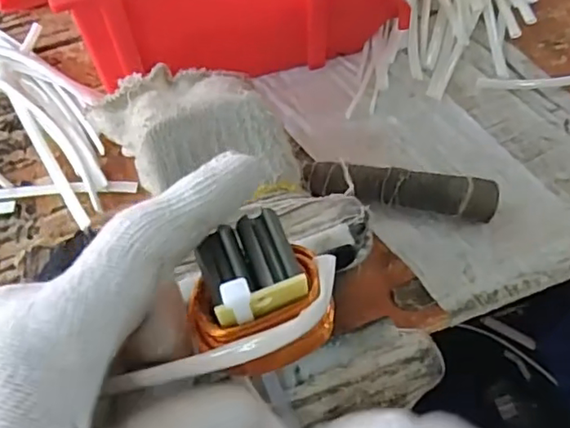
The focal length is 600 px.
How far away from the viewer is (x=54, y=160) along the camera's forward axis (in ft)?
1.466

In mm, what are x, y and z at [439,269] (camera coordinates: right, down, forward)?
(103, 37, 399)

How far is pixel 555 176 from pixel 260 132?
241 mm

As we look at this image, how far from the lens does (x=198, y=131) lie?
0.318 m

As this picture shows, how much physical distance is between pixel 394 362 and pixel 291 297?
0.234ft

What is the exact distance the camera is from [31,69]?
48.5cm

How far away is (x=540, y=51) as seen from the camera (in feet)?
1.647

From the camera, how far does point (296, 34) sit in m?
0.456

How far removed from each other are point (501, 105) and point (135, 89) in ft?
0.915

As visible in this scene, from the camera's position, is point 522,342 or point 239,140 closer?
point 239,140

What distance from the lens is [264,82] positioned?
48.4cm

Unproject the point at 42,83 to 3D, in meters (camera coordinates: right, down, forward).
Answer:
(-0.194, -0.104, 0.481)

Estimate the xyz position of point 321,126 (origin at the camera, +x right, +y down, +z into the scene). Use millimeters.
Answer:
(28, -67, 457)

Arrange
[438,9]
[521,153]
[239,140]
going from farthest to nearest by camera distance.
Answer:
[438,9], [521,153], [239,140]

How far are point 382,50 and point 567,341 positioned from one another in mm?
817

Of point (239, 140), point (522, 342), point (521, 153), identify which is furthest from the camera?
point (522, 342)

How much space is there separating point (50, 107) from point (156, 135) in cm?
19.6

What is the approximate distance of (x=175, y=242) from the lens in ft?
0.617

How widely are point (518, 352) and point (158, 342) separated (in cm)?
114.0

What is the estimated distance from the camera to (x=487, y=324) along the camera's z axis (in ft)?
4.039

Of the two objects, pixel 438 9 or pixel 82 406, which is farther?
pixel 438 9

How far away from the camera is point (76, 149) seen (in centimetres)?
44.8

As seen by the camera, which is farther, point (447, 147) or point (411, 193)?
point (447, 147)
